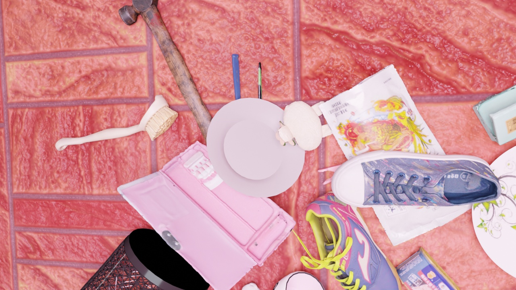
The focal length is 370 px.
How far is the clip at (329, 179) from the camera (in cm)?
63.3
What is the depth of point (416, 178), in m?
0.50
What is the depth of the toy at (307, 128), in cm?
62.2
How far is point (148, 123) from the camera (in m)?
0.67
